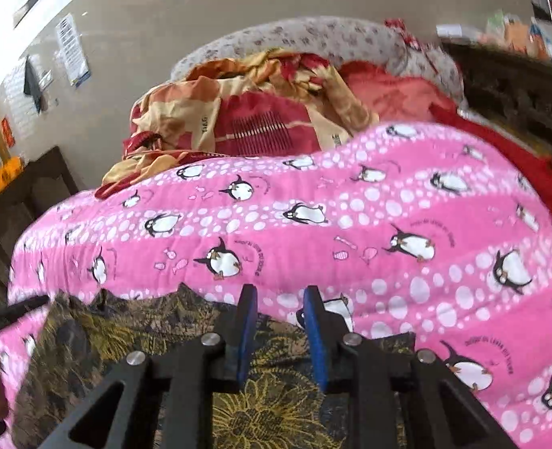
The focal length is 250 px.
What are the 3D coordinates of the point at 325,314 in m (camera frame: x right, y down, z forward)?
(0.020, 0.036, 0.092)

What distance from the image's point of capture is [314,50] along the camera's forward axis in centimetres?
64.3

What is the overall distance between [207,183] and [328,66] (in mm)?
550

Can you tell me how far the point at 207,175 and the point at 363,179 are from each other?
24.3 centimetres

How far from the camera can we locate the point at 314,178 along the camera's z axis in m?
0.34

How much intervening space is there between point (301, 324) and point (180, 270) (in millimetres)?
130

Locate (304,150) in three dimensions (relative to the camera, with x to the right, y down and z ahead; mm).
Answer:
(71, -186, 600)

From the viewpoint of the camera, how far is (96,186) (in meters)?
1.38

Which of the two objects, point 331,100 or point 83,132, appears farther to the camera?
point 83,132

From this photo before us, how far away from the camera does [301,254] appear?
22.4cm

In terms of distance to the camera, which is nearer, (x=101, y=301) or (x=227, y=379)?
(x=227, y=379)

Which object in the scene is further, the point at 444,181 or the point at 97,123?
the point at 97,123

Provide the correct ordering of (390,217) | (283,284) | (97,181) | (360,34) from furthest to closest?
(97,181) > (360,34) > (390,217) > (283,284)

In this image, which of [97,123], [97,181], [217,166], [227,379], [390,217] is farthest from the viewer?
[97,181]

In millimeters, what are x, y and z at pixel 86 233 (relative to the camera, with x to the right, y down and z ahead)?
(-296, 13, 302)

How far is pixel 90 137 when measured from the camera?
1148mm

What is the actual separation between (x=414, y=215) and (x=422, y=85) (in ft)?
1.98

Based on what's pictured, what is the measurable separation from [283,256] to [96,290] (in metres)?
0.25

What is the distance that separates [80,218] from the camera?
348 mm

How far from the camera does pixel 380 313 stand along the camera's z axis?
0.19 metres

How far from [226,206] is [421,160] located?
0.27 m

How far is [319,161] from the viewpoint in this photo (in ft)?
1.24

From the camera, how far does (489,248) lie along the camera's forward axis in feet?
0.54
